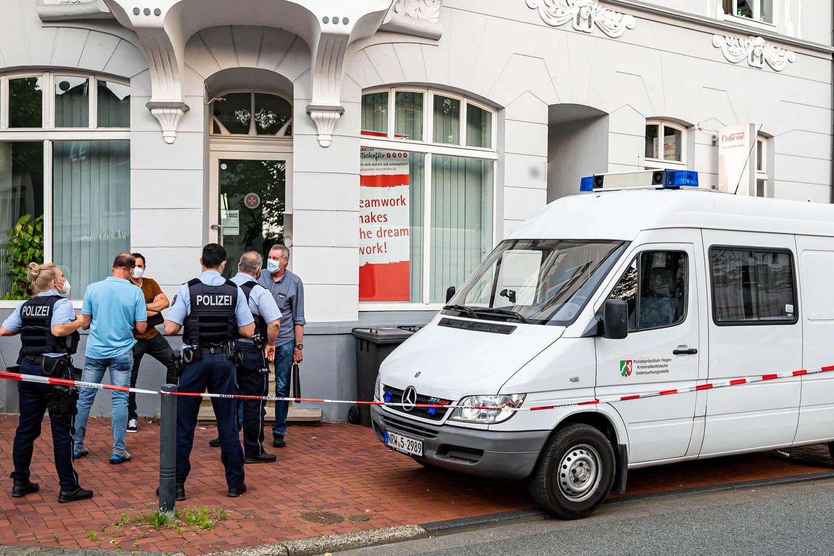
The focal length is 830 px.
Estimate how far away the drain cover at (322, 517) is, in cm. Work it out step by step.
Opposite edges: (300, 515), (344, 518)
Actual size ~ 31.0 cm
Size in the image = sqrt((344 - 300)**2 + (518 - 515)**2) = 44 px
Depth = focal length * actual size / size in the image = 830 * 31.0 / 44 = 584.8 cm
